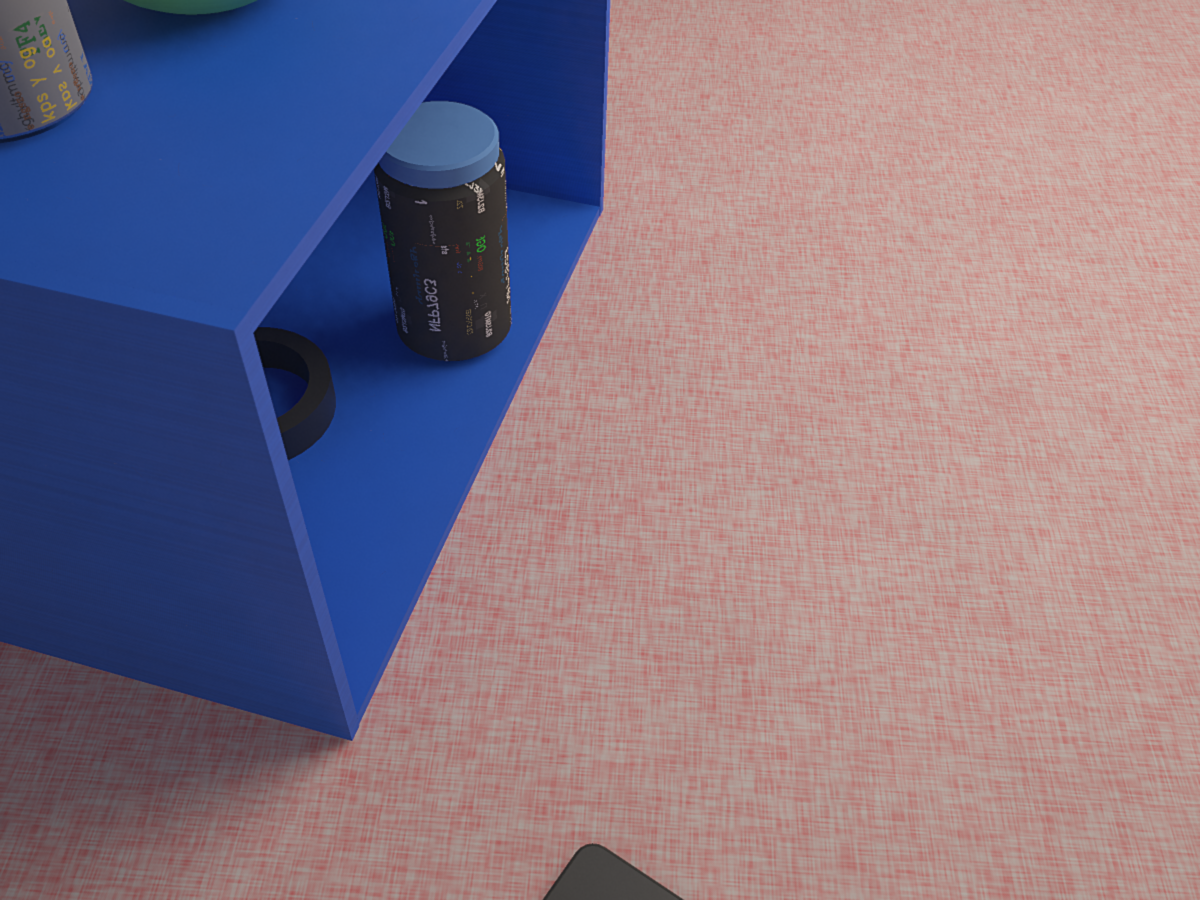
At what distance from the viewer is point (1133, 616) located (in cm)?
62.7

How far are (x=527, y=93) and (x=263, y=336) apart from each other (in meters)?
0.258

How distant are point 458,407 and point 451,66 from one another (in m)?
0.263

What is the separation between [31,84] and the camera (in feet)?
1.359

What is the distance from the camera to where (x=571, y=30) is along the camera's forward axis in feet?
2.476

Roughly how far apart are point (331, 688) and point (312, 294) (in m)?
0.340

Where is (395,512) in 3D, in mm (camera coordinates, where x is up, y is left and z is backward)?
(-36, 118, -651)

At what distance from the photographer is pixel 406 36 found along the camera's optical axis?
0.488 m

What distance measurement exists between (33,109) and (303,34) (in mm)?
119

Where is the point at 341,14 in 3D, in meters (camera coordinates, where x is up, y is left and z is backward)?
(0.193, 0.115, -0.499)

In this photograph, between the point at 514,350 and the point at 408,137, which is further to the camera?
the point at 514,350

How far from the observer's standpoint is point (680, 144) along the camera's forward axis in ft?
3.044

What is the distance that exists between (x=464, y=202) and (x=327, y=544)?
0.209 m

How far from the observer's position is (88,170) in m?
0.416

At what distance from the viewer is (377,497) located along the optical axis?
25.91 inches

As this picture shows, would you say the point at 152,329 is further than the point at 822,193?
No

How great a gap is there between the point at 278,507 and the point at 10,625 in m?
0.245

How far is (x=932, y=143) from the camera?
0.939 meters

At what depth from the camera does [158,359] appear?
15.02 inches

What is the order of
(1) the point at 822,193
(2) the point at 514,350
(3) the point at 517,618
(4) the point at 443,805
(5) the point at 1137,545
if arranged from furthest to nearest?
(1) the point at 822,193 → (2) the point at 514,350 → (5) the point at 1137,545 → (3) the point at 517,618 → (4) the point at 443,805

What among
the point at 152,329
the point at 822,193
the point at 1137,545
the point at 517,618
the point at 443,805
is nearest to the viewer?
the point at 152,329

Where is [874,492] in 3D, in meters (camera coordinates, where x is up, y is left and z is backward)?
(-0.026, -0.166, -0.682)
